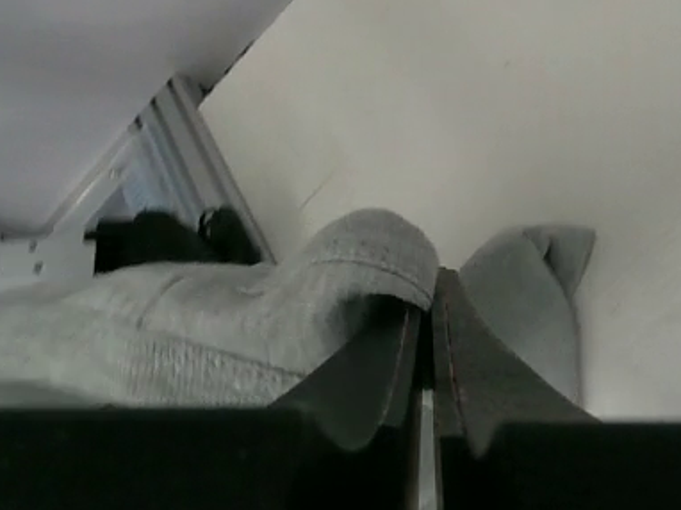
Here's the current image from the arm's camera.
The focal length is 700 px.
Taking depth into account, what's the distance between pixel x=377, y=122 and pixel x=541, y=113?
155 millimeters
Taking depth into account, what's the distance between pixel x=24, y=469 and pixel x=640, y=20?
521 millimeters
Taking depth into account, what's the distance between pixel x=172, y=0 and pixel x=551, y=43?
417 millimeters
Is pixel x=541, y=113 less than 300 millimeters out from the lens? Yes or no?
no
Find the distance between pixel x=377, y=122 and the camera.
602 millimeters
Quick one: depth of pixel x=24, y=469?
36 millimeters
Which one is less deep in the scene, pixel x=172, y=0 or pixel x=640, y=20?
pixel x=640, y=20
how far away is pixel x=551, y=43 from the camera in this shot
510 millimeters
